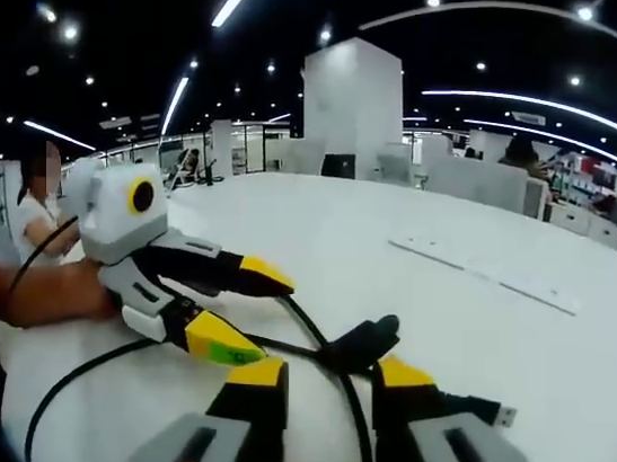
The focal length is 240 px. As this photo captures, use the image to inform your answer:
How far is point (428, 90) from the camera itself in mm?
3975

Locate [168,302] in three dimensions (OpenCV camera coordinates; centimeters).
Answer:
(-8.8, 4.2, 12.4)

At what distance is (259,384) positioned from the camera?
7.9cm

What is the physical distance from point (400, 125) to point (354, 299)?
11.417ft

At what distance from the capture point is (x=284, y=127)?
559.9cm

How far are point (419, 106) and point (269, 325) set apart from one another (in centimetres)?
632.3

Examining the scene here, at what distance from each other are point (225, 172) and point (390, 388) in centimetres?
623.9

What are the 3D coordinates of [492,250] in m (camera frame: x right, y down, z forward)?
(0.303, 0.028, 0.306)

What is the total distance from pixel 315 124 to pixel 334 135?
0.424m

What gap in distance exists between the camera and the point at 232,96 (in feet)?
15.479

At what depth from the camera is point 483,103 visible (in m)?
3.824

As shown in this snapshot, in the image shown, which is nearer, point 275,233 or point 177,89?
point 275,233

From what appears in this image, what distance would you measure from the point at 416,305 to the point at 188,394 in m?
0.204

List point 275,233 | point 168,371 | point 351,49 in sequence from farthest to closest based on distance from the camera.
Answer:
point 351,49
point 275,233
point 168,371

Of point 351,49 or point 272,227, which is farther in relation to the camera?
point 351,49

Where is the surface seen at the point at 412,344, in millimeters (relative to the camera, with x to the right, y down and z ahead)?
(78, 86, 153)

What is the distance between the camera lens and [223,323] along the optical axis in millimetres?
125

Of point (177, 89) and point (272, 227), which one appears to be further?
point (177, 89)

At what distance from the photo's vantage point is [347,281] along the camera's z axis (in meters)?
0.249

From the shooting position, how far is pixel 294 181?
1.107 metres

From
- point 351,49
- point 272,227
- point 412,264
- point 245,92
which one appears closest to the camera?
point 412,264

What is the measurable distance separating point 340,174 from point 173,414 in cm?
269.5

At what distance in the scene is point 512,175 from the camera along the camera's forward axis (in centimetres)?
63.8
